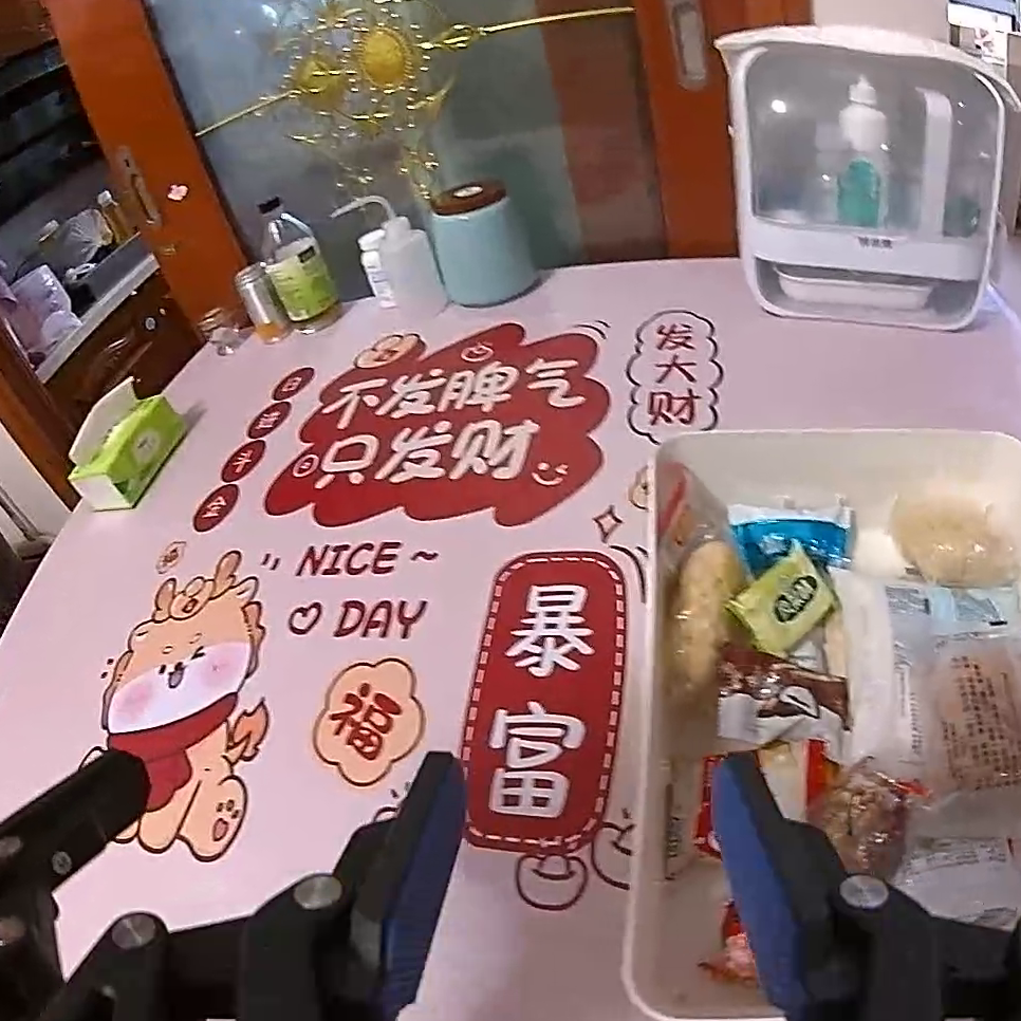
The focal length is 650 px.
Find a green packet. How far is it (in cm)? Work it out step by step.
Pixel: (782, 608)
Edge pixels: (762, 575), (810, 633)
Apparent size = sqrt((810 - 762)^2 + (633 - 575)^2) = 75 px
Physical size ≈ 4.2 cm
Depth = focal length * physical size / apparent size = 650 * 4.2 / 75 = 36.4 cm
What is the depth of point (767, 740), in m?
0.300
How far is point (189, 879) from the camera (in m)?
0.332
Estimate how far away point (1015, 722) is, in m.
0.239
